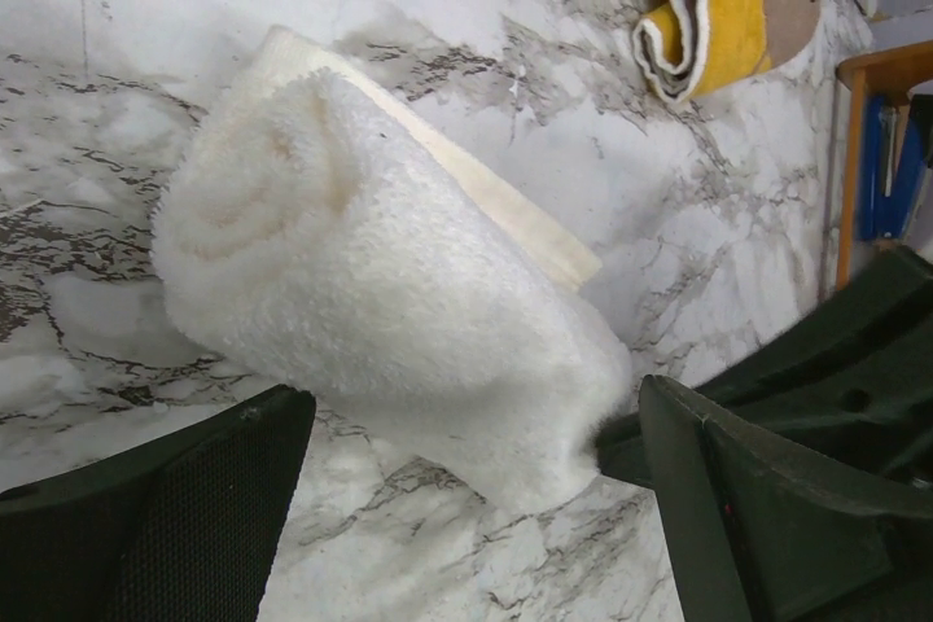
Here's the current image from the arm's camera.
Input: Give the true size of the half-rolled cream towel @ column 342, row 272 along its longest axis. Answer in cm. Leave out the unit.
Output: 14.0
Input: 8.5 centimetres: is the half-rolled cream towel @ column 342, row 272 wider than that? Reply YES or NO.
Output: NO
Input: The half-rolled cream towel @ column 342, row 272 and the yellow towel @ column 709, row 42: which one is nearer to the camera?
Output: half-rolled cream towel
